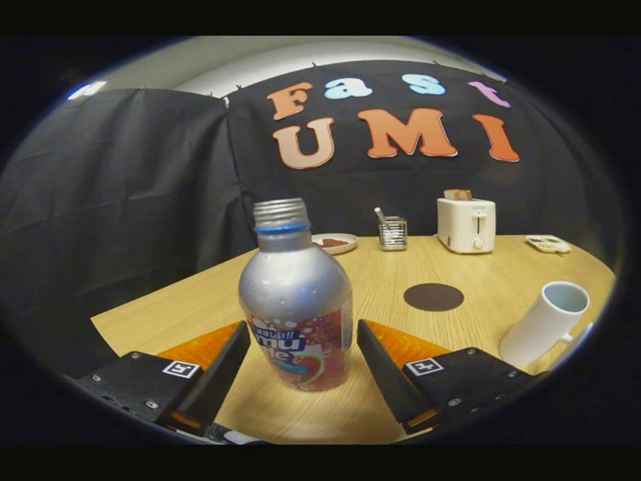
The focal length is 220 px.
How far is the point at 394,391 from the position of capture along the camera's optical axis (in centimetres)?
7.3

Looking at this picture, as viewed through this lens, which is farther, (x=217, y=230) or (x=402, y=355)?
(x=217, y=230)

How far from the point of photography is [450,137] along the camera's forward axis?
2.115 ft

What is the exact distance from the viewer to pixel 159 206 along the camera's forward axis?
780mm

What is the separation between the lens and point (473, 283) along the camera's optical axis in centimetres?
31.5

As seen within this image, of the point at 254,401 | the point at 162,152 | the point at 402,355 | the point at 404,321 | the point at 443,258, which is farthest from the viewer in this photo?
the point at 162,152

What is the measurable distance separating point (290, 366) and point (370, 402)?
8.1cm

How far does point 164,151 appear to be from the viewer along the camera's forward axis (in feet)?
2.493

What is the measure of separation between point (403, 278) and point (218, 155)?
3.604ft

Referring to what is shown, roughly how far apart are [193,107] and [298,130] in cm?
62.9

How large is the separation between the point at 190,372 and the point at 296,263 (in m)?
0.087

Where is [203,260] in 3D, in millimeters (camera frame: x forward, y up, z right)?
(986, -111, -583)

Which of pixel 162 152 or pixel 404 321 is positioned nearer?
pixel 404 321

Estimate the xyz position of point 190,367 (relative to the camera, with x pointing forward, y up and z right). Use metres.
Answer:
(0.068, -0.064, -0.055)

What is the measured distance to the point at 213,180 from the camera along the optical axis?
0.992 m

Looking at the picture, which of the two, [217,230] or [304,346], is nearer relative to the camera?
[304,346]

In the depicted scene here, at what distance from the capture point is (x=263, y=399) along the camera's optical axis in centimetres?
13.9

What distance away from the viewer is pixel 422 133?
68.9 cm

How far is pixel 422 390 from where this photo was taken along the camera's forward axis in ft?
0.195

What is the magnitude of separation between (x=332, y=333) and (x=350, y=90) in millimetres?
1016

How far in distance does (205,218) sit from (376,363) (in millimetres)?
1093

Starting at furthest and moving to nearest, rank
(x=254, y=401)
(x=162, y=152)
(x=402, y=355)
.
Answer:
(x=162, y=152) → (x=254, y=401) → (x=402, y=355)

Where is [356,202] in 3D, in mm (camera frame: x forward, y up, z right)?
(888, 179, 150)
